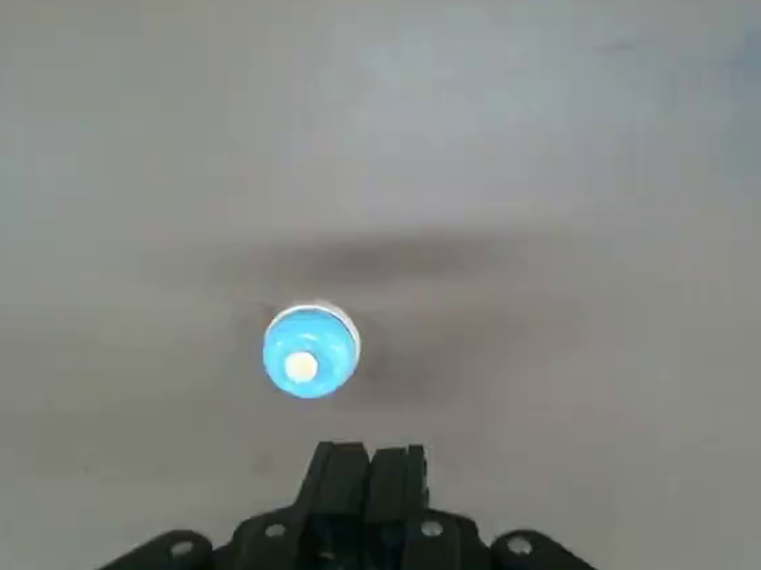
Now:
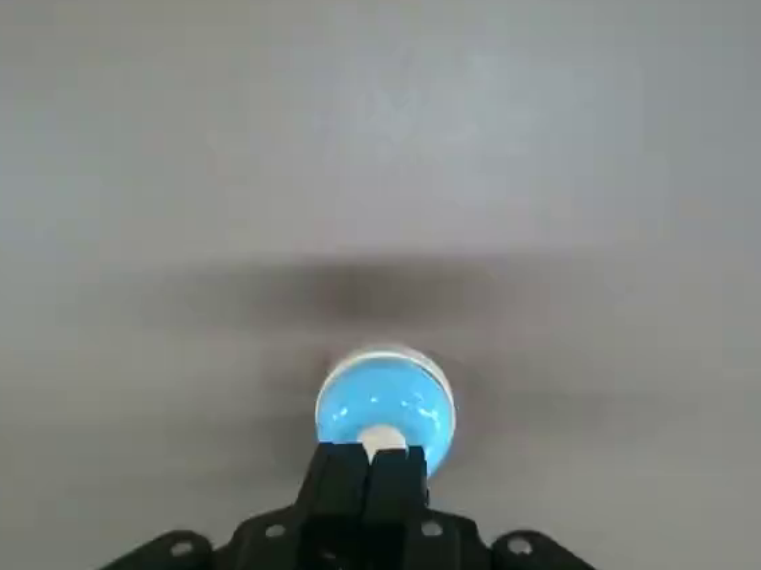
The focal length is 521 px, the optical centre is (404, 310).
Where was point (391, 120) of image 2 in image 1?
[308, 151]
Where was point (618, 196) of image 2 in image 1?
[461, 201]
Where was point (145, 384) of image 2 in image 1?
[152, 328]
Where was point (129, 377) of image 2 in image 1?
[141, 324]
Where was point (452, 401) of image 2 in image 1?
[357, 339]
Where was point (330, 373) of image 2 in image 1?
[273, 320]
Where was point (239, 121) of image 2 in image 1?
[208, 152]
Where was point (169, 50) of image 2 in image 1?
[160, 106]
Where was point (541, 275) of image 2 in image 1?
[412, 254]
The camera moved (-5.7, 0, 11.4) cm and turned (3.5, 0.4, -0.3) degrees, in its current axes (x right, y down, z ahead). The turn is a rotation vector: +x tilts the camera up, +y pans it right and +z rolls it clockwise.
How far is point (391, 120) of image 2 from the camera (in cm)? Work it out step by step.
Match in image 1: (308, 151)
Lens distortion: small
Corrected for the turn = (308, 151) rotated by (-3.5, -0.4, 0.3) degrees = (307, 185)
Parallax in x = 307 - 391 = -84 px
Pixels from centre = 307 - 404 = -97 px
Depth = (focal length * move right - pixels from centre * move ahead) / parallax = (521 * (-5.7) - (-97) * 11.4) / (-84) = (-2969.7 - (-1105.8)) / (-84) = -1863.9 / (-84) = 22.2 cm
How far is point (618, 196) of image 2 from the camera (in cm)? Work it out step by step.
Match in image 1: (461, 201)
Lens distortion: small
Corrected for the turn = (461, 201) rotated by (-3.5, -0.4, 0.3) degrees = (457, 234)
Parallax in x = 457 - 618 = -161 px
Pixels from centre = 457 - 404 = 53 px
Depth = (focal length * move right - pixels from centre * move ahead) / parallax = (521 * (-5.7) - 53 * 11.4) / (-161) = (-2969.7 - 604.2) / (-161) = -3573.9 / (-161) = 22.2 cm
